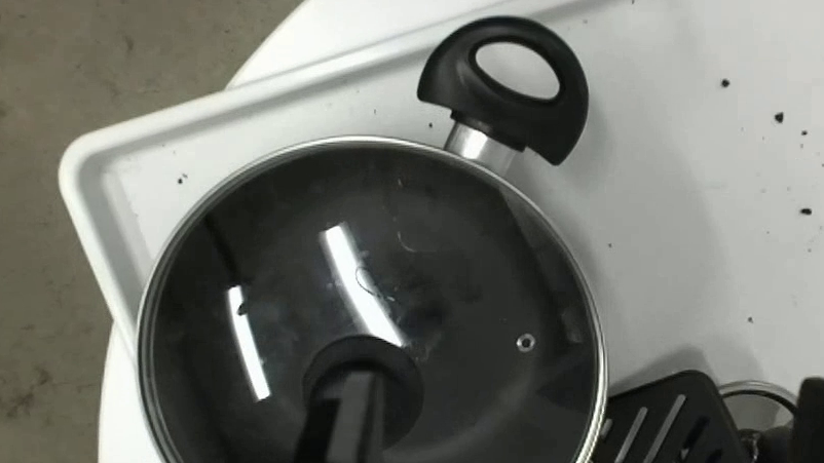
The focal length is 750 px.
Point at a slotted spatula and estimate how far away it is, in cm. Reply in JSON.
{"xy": [657, 434], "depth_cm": 47.4}
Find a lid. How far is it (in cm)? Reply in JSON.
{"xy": [442, 285], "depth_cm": 38.5}
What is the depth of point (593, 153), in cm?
46.7
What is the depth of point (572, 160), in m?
0.47
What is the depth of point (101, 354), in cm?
127.1
